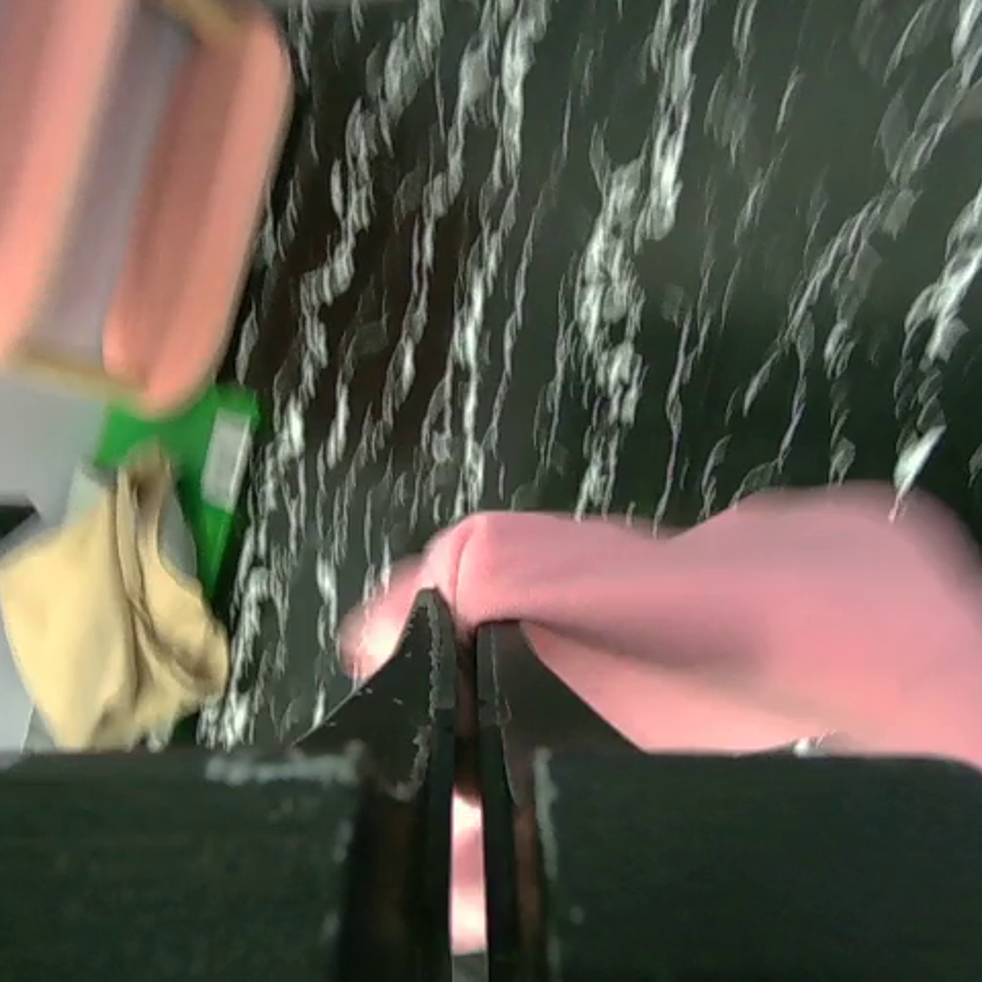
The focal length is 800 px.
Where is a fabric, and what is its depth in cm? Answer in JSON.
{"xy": [117, 643], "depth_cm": 66.3}
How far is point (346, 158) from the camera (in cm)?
67.8
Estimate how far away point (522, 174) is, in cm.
57.9
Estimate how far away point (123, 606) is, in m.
0.68
